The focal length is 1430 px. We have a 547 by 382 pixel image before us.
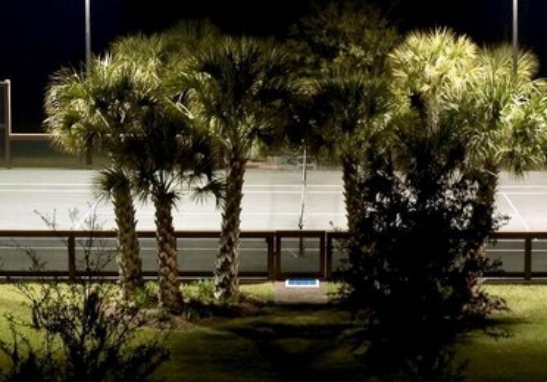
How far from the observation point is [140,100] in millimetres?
23017

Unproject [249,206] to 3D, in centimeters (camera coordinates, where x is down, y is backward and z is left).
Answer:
(40, -3748, 63)

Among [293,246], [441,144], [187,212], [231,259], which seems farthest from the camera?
[187,212]

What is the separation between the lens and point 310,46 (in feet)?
164

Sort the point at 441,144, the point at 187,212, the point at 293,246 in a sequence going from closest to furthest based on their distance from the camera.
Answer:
1. the point at 441,144
2. the point at 293,246
3. the point at 187,212

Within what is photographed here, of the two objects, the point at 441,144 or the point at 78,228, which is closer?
the point at 441,144

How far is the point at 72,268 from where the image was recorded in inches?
1011

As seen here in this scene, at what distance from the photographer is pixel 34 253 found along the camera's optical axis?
95.6 ft

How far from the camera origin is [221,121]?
75.0ft

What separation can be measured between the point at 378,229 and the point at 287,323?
7.62 metres

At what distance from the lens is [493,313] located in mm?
23935

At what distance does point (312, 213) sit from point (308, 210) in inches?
20.2

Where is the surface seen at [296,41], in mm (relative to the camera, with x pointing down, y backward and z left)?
(-5167, -49537, -789)

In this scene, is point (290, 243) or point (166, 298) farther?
point (290, 243)

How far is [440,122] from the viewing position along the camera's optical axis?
22.6 metres

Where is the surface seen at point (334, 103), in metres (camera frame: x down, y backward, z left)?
(-1.41, -23.07, -0.98)

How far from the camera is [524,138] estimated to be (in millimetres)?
23401

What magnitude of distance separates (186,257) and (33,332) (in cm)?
731

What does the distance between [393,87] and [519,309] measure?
14.3 ft

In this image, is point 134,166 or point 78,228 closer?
point 134,166

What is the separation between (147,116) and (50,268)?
22.2 feet

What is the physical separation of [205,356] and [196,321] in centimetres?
225

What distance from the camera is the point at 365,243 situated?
51.4ft
